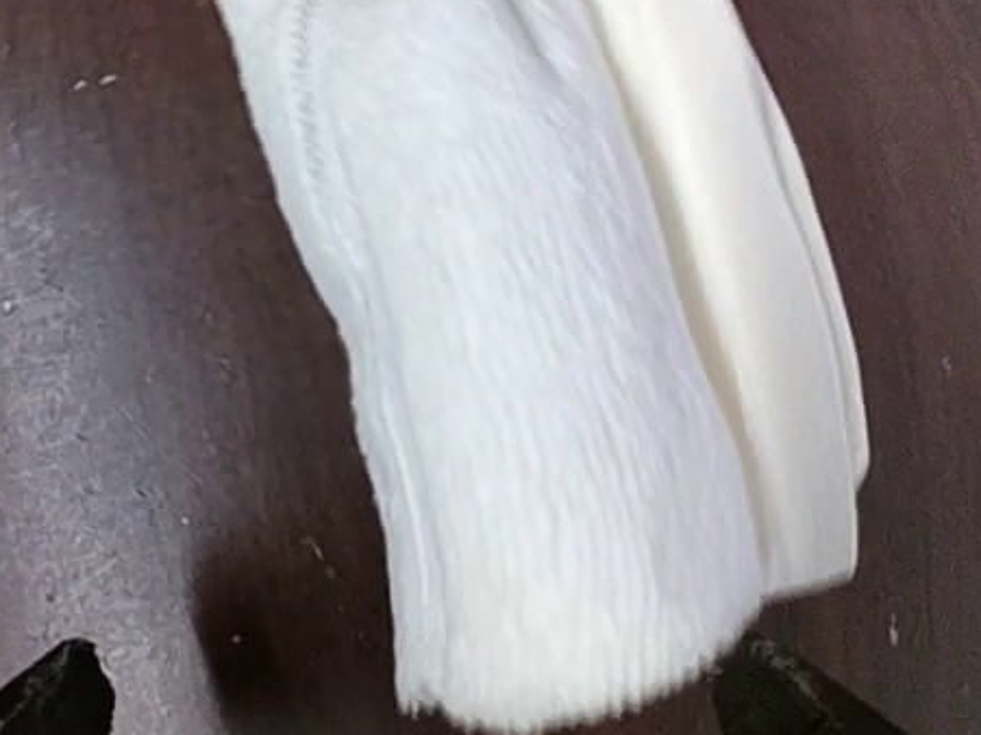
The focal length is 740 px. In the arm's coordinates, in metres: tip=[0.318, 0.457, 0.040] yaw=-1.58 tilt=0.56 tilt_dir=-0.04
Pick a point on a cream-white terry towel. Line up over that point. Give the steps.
Cream-white terry towel: pixel (579, 490)
Where the gripper would land: (414, 643)
Offset right in the picture: about 0.015 m
Offset up in the picture: about 0.032 m
Picture right, in the arm's axes = (cos(yaw), sin(yaw)) = (cos(-1.58), sin(-1.58)) = (-0.009, -1.000)
Picture up, in the arm's axes = (-sin(yaw), cos(yaw)) = (1.000, -0.009)
Move = offset right * picture right + offset up * picture up = 0.015 * (-0.009, -1.000) + 0.032 * (1.000, -0.009) = (0.032, -0.015) m
Target = tip + move = (0.318, 0.457) + (0.032, -0.015) = (0.350, 0.442) m
Distance to move = sqrt(0.032^2 + (-0.015)^2) = 0.035 m
Already lined up (within 0.02 m)? 0.035 >= 0.02, so no
